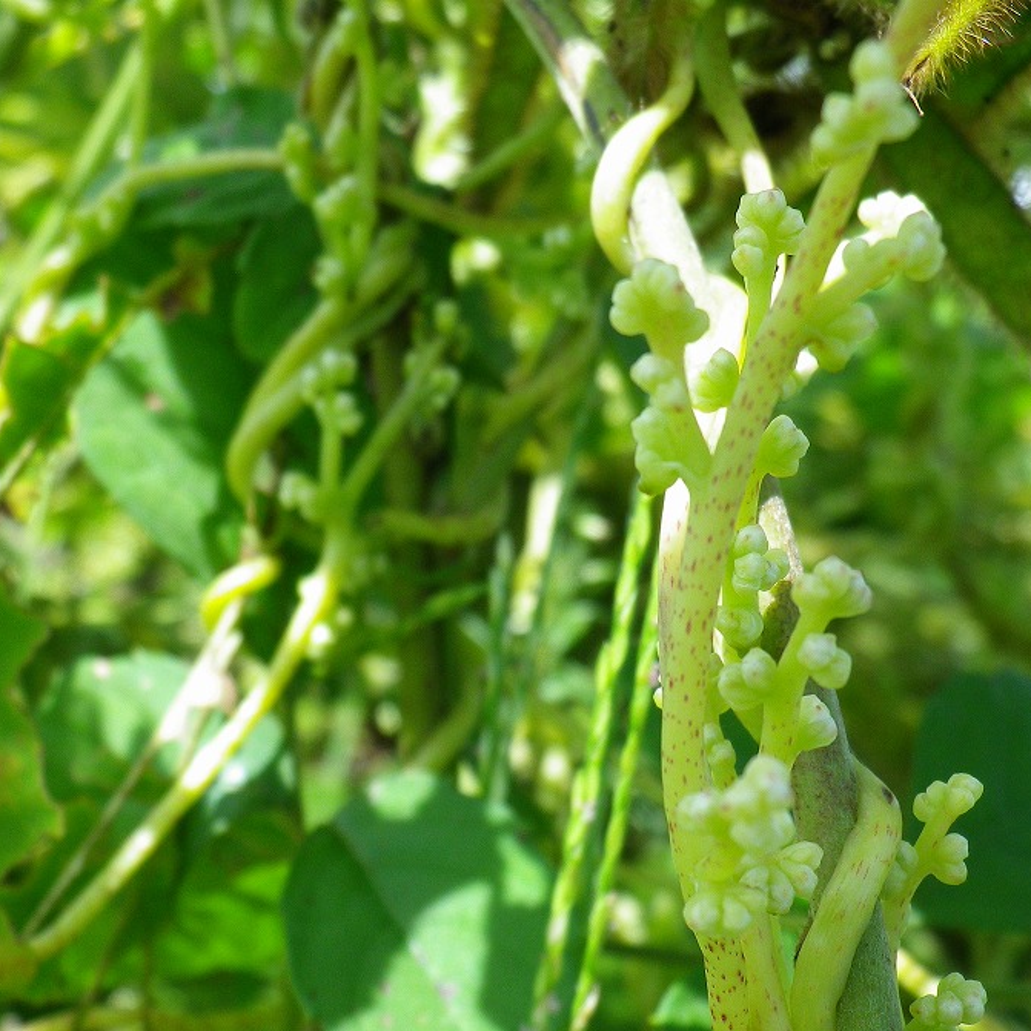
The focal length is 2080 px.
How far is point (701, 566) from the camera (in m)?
0.182
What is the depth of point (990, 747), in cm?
29.8
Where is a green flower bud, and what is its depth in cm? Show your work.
Position in the image: (864, 109)
Endpoints: (828, 166), (893, 63)
Apparent size = sqrt((893 - 828)^2 + (166 - 63)^2) = 122 px
Real size ≈ 1.0 cm
Distance from the camera = focal length * real size / apparent size = 2080 * 1.0 / 122 = 17.0 cm
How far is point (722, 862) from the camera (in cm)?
17.7
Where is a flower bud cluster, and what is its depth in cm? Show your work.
Position in the image: (664, 375)
Endpoints: (652, 258), (673, 481)
Apparent size = sqrt((673 - 652)^2 + (481 - 258)^2) = 224 px
Real size ≈ 2.0 cm
Distance from the camera = focal length * real size / apparent size = 2080 * 2.0 / 224 = 18.6 cm
